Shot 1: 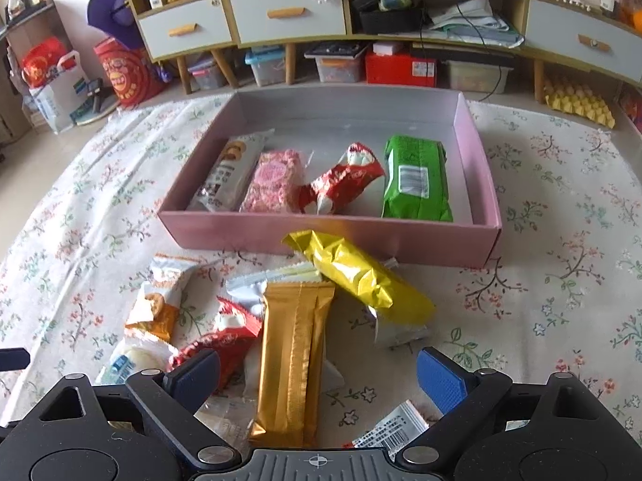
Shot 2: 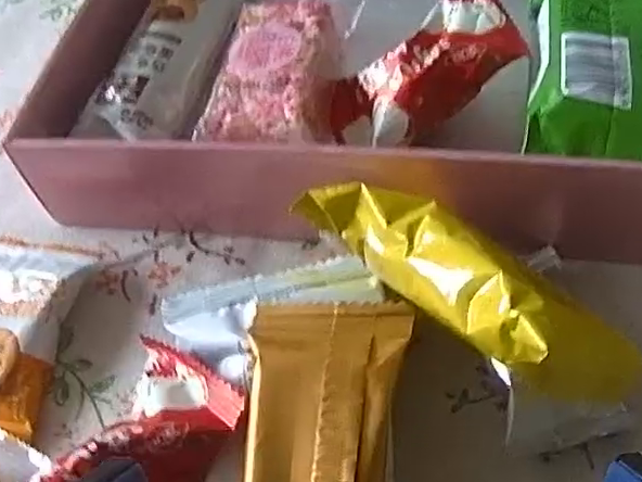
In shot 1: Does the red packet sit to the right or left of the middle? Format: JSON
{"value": "left"}

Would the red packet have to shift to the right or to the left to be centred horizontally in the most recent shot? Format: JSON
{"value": "right"}

